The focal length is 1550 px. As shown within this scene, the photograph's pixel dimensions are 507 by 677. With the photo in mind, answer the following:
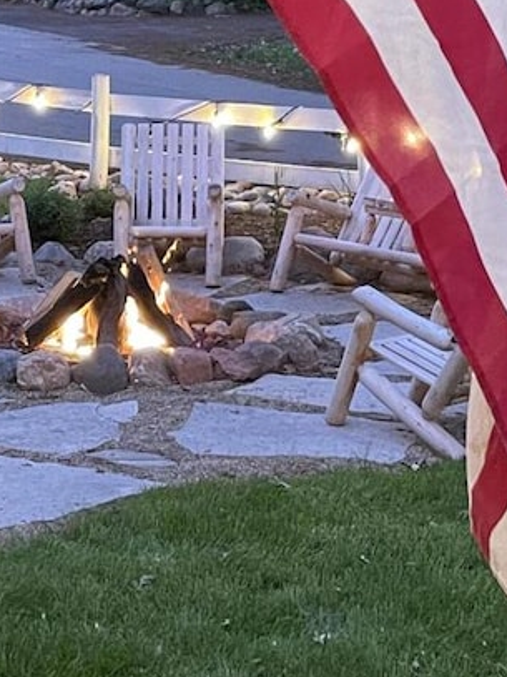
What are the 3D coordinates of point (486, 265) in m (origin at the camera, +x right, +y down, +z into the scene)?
(0.24, -0.08, 1.63)

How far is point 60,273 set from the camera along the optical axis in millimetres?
8828

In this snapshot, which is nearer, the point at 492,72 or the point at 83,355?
the point at 492,72

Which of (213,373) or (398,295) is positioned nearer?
(213,373)

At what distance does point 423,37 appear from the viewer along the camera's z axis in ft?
5.05

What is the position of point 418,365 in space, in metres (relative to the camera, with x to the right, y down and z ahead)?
(0.62, 0.10, 5.94)

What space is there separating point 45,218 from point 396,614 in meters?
5.56

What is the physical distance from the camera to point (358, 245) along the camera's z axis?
26.9 feet

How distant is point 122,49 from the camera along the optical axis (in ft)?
68.6

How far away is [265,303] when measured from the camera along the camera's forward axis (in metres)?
8.30

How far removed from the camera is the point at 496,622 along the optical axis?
402 centimetres

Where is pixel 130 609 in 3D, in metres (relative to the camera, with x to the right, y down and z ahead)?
(-0.32, 0.70, 4.01)

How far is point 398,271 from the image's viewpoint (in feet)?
27.6

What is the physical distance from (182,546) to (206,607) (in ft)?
1.58

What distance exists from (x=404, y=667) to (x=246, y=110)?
6.68 metres

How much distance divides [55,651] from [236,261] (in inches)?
216

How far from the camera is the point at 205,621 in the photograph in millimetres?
3964

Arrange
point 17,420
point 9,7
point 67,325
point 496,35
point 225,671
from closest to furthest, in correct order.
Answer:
1. point 496,35
2. point 225,671
3. point 17,420
4. point 67,325
5. point 9,7

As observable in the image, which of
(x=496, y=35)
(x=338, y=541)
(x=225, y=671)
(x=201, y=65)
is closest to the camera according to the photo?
(x=496, y=35)

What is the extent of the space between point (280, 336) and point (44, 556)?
2.91 metres

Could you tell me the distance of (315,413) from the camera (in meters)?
6.30

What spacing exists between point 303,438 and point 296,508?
41.1 inches

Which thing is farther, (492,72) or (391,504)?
(391,504)
